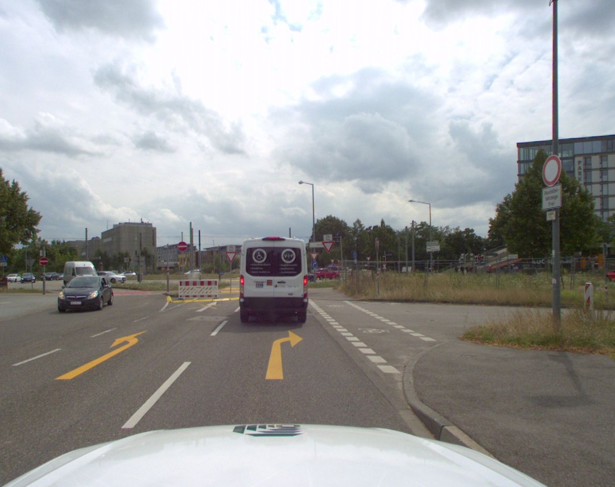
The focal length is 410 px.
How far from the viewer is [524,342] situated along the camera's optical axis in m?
8.30

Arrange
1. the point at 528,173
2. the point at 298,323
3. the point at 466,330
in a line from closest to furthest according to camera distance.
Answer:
the point at 466,330 → the point at 298,323 → the point at 528,173

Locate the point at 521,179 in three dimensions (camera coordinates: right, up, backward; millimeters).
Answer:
(25247, 7448, -53445)

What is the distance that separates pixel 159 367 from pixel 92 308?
13323mm

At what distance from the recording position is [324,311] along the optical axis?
52.6ft

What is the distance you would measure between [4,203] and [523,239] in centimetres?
5313

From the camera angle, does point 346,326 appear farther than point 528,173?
No

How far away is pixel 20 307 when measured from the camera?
59.6ft

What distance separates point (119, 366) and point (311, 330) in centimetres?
531

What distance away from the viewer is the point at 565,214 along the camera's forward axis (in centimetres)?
4684

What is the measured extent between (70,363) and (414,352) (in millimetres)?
6193

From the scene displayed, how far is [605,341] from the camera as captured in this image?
7707mm

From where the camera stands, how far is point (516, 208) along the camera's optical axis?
5048cm

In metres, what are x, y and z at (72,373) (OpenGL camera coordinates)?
(-3.66, -1.98, -5.89)

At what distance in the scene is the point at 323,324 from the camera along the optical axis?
11927 mm

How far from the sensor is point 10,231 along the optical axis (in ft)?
113

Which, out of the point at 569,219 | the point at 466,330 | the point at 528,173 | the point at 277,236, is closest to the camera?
the point at 466,330

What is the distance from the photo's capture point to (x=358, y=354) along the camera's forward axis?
7.57 m

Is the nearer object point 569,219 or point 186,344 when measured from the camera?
point 186,344

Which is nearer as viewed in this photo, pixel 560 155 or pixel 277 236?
pixel 560 155

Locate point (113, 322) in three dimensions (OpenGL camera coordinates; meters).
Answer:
(-6.15, -2.46, -12.17)

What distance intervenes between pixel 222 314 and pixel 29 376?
8602mm

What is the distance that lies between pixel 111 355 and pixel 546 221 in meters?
49.0
